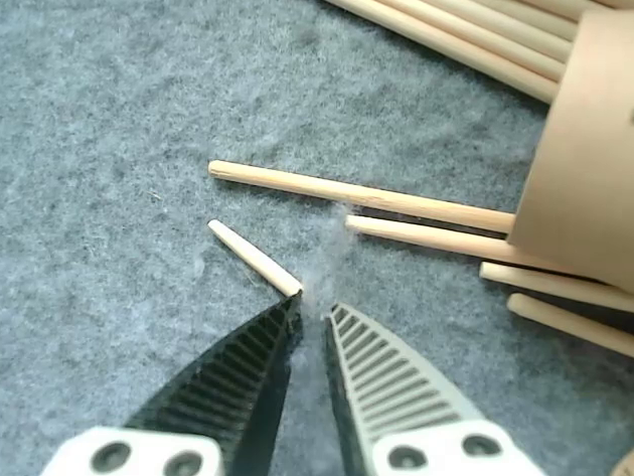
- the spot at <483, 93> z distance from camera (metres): 0.138
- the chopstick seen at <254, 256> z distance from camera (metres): 0.144
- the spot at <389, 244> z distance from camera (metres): 0.139
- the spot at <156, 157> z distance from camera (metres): 0.156
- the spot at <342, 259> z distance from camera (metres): 0.141
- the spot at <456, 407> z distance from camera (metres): 0.079
